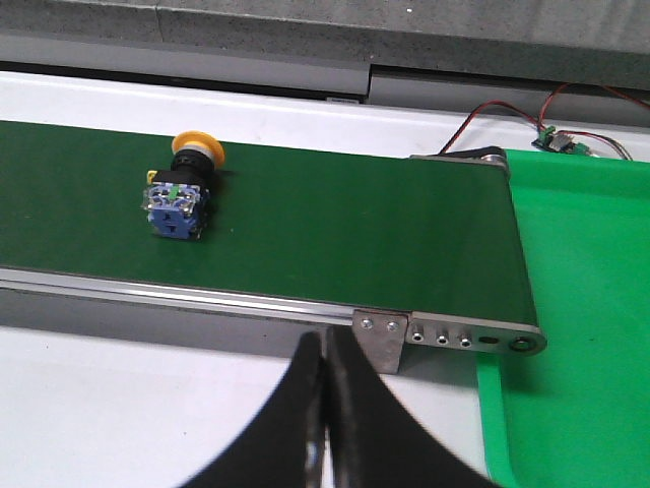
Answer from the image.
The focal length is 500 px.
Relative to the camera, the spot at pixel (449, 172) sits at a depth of 0.37 metres.
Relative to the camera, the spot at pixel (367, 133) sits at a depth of 0.50 metres.
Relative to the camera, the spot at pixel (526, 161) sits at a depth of 0.43 metres.
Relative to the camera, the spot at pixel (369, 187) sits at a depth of 0.36 metres.
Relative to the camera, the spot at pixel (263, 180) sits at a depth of 0.36 metres.
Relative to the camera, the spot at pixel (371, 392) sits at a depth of 0.08 metres.
